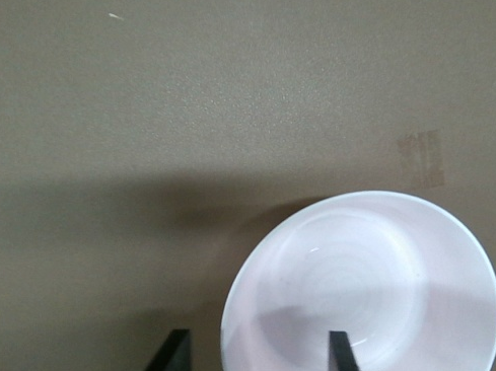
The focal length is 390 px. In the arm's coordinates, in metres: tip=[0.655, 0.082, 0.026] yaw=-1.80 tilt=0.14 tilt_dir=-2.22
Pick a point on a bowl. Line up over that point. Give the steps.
Bowl: at (362, 299)
Where the gripper would land: (255, 319)
Gap right in the picture: about 0.056 m
Gap up in the picture: about 0.004 m
Picture right, in the arm's axes = (cos(yaw), sin(yaw)) = (cos(-1.80), sin(-1.80)) = (-0.227, -0.974)
Picture up, in the arm's axes = (-sin(yaw), cos(yaw)) = (0.974, -0.227)
Move = gap right * picture right + gap up * picture up = 0.056 * (-0.227, -0.974) + 0.004 * (0.974, -0.227) = (-0.009, -0.055) m
Target = tip + move = (0.655, 0.082) + (-0.009, -0.055) = (0.646, 0.027) m
Distance to move = sqrt((-0.009)^2 + (-0.055)^2) = 0.056 m
Lined up before moving (within 0.02 m)? 0.056 >= 0.02, so no
